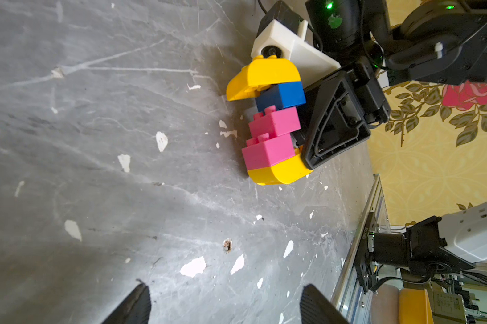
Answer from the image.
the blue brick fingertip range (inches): 5.8
